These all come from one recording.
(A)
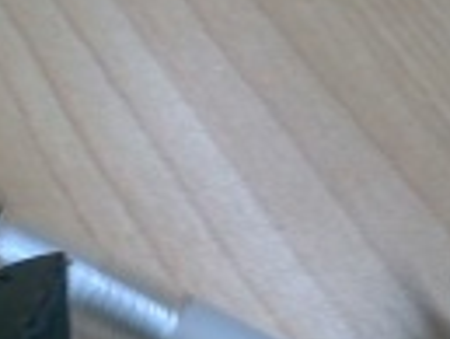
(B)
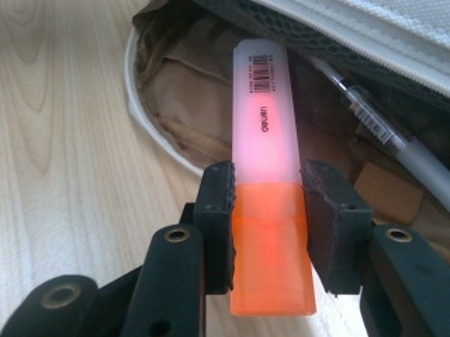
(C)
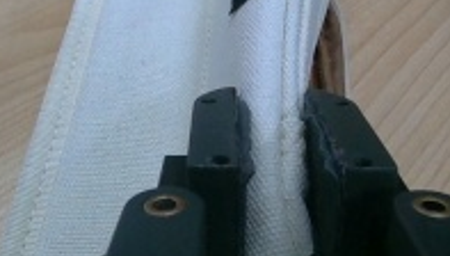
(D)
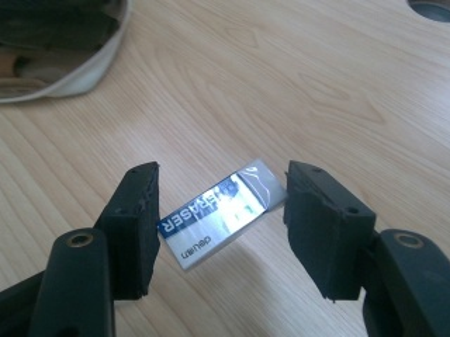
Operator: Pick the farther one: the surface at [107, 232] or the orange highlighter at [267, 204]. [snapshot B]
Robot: surface at [107, 232]
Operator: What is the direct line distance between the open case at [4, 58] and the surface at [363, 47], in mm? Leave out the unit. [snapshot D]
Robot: 252
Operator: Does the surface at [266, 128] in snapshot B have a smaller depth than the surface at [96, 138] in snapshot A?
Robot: yes
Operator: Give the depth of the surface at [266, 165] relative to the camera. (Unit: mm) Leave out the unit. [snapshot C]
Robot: 104
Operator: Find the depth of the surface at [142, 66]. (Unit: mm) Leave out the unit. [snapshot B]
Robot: 160
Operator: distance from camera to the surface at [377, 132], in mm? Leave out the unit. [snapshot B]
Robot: 138
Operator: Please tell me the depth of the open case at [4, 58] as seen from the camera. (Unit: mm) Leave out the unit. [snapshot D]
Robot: 197
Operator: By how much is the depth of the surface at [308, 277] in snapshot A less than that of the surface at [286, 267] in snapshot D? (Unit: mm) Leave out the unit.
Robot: 36
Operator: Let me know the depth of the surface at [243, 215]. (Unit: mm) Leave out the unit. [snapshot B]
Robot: 82
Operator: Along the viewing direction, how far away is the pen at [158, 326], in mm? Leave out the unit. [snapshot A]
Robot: 105
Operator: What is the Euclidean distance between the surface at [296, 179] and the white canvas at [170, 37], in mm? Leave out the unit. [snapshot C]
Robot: 115
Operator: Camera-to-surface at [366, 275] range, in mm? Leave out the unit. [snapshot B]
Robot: 67
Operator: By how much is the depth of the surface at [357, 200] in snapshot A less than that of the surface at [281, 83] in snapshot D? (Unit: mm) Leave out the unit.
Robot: 87
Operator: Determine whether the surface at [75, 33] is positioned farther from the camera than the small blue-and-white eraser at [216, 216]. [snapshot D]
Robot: yes
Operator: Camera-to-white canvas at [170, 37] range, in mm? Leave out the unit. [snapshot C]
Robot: 200
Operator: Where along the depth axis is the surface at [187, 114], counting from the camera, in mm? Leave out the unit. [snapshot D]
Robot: 194
